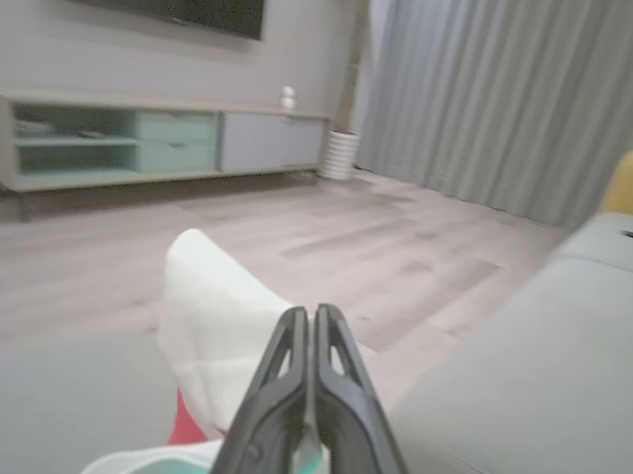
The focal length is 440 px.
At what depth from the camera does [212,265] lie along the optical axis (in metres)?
0.131

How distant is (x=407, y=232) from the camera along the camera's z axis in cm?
256.6

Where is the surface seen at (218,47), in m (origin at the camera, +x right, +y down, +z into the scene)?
(-0.576, -1.099, 2.682)

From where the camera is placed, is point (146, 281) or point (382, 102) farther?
point (382, 102)

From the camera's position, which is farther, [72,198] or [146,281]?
[72,198]

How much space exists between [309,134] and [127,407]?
271.7cm

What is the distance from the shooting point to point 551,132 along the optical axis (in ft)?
10.741

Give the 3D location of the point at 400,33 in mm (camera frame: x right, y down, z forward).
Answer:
(694, -1676, 3848)

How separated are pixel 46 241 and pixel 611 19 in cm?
350.9

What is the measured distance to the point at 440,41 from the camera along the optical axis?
12.008 feet

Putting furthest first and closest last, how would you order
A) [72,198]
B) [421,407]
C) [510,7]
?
[510,7] → [72,198] → [421,407]

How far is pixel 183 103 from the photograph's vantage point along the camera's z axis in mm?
2261

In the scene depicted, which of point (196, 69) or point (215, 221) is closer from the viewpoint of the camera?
point (215, 221)

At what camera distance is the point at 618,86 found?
299.7 centimetres

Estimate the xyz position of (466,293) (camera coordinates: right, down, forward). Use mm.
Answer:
(632, 241, 1853)

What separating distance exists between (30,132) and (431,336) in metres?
1.748

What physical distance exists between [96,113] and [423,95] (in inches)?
104.67

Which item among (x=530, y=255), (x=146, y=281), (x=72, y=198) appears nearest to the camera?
(x=146, y=281)

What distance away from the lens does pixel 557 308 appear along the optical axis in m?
0.915

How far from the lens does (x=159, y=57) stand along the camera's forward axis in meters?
2.418

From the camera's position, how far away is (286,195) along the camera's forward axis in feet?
9.426

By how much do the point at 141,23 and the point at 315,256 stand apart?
4.831 ft

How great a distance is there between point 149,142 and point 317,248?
94.2cm
